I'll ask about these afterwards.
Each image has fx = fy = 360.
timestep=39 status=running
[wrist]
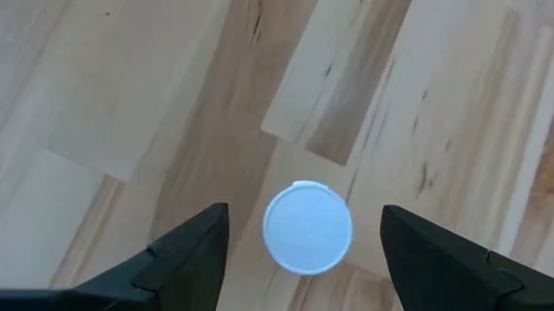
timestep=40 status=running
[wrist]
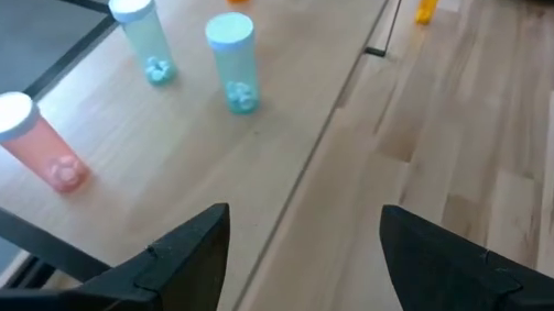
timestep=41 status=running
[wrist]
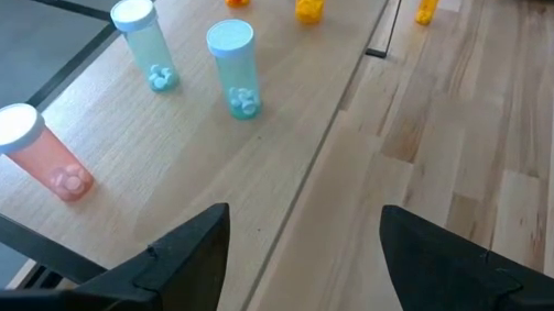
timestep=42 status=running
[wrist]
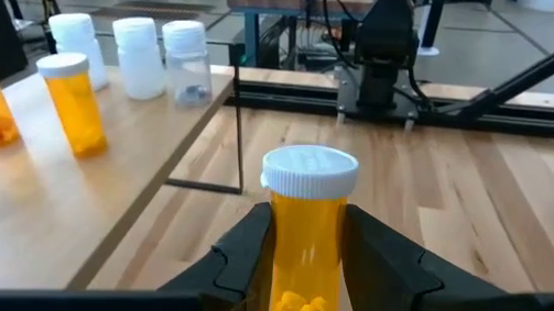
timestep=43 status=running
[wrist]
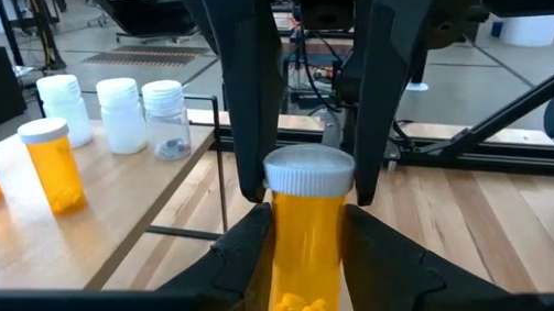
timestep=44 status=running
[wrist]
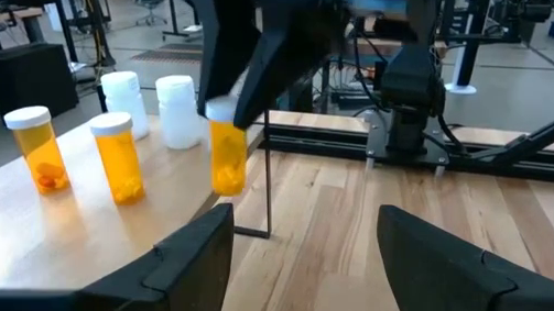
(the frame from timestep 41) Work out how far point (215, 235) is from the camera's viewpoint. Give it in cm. 9
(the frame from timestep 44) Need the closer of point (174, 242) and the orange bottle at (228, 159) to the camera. point (174, 242)
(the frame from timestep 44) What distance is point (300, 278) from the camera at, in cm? 38
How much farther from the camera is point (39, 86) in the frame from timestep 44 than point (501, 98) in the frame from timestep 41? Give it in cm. 246
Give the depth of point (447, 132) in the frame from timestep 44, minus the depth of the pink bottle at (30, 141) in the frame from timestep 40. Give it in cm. 37
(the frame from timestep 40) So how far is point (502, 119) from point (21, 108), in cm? 46
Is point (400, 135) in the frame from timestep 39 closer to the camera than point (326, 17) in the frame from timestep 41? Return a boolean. true
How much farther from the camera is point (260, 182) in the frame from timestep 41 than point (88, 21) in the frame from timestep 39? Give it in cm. 4
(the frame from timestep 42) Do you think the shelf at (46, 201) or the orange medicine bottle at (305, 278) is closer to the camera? orange medicine bottle
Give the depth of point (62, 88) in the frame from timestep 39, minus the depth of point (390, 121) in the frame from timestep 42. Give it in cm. -39
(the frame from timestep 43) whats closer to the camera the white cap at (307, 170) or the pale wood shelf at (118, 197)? white cap
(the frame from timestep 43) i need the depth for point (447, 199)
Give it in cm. 50
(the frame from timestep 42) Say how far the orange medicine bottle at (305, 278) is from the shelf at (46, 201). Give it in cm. 17
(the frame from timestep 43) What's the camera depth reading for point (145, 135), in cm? 33
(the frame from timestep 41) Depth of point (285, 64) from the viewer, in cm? 27
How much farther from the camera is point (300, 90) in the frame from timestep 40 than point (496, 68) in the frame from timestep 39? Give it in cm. 7
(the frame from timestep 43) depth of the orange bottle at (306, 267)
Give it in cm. 10
